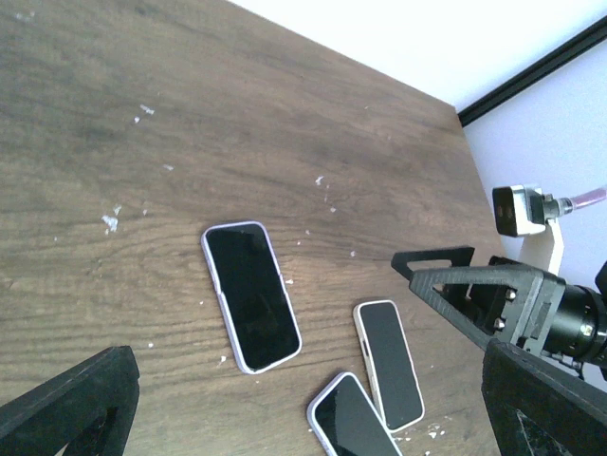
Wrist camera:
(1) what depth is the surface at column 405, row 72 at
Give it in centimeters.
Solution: 77.5 centimeters.
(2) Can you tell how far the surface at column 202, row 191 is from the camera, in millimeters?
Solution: 406 millimeters.
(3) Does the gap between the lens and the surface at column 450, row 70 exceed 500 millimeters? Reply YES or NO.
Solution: YES.
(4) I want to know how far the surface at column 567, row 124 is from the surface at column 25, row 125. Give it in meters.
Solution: 0.914 meters.
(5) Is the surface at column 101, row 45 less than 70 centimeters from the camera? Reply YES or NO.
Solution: YES.
